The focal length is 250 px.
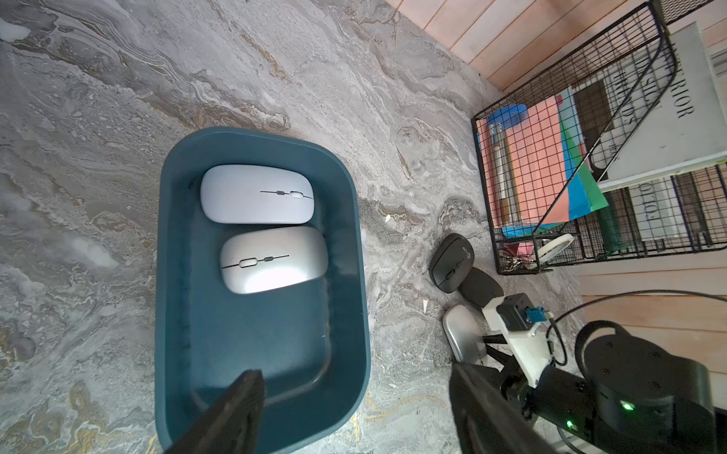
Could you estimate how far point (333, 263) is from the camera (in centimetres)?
29.5

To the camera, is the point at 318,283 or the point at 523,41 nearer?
the point at 318,283

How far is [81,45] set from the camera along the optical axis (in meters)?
0.23

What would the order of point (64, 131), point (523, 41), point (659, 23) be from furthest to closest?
point (523, 41) > point (659, 23) > point (64, 131)

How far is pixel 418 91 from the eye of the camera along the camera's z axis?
0.45 metres

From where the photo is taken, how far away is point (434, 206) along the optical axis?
0.42 meters

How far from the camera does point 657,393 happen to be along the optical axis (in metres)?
0.19

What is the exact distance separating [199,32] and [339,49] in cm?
18.1

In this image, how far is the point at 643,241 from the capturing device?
0.46 m

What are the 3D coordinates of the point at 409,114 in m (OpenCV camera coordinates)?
(0.088, -0.184, 0.426)

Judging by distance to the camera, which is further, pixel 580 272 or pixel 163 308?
pixel 580 272

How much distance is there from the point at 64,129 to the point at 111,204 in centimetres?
6.7

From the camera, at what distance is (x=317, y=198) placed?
306mm

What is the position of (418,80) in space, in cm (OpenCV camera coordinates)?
(11.1, -25.3, 45.3)

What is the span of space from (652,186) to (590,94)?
0.605ft

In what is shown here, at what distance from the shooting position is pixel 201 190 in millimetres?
240

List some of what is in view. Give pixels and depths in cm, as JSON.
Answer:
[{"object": "white mouse", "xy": [252, 195], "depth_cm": 25.2}, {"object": "storage box", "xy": [356, 275], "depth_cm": 25.9}, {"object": "silver mouse", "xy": [272, 259], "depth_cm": 25.1}]

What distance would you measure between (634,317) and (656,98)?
0.47 meters
